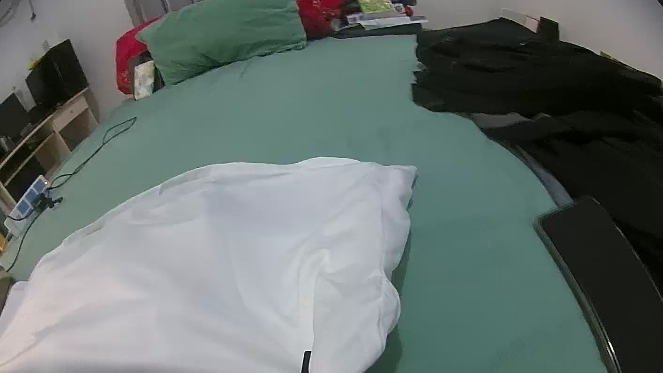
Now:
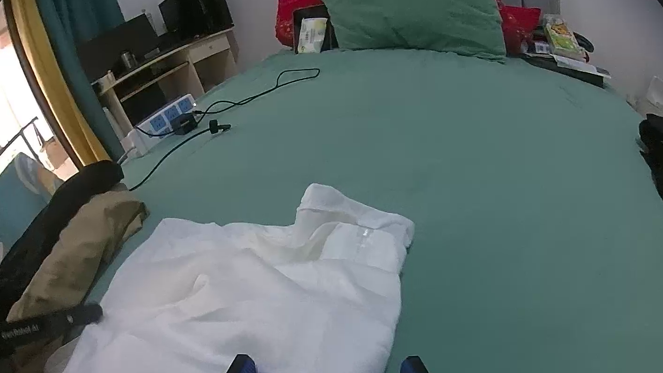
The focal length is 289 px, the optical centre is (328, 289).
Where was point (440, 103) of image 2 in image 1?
[189, 123]
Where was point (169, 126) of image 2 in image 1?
[31, 207]
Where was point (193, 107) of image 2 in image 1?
[45, 186]
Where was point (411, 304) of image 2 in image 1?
hidden
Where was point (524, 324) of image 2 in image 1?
hidden
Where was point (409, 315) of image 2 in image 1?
hidden
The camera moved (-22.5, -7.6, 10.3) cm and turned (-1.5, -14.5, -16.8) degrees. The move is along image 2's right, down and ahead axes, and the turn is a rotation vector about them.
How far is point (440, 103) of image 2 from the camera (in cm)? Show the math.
In image 1: (189, 123)
Lens distortion: too large to triangulate
Depth ≈ 36.6 cm
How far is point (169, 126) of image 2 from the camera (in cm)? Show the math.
In image 1: (31, 207)
Lens distortion: too large to triangulate
Depth ≈ 52.3 cm
